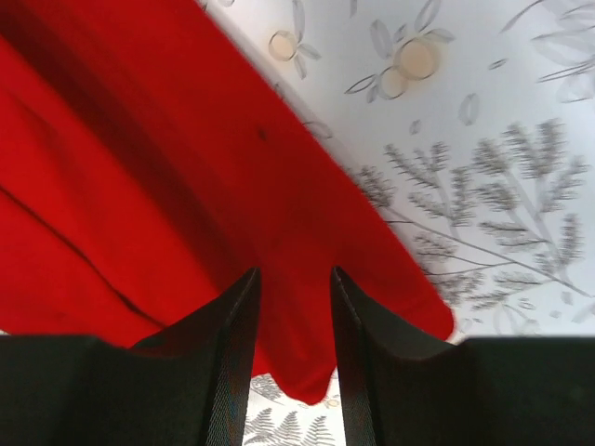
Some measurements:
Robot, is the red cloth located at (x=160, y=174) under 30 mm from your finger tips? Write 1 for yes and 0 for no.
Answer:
0
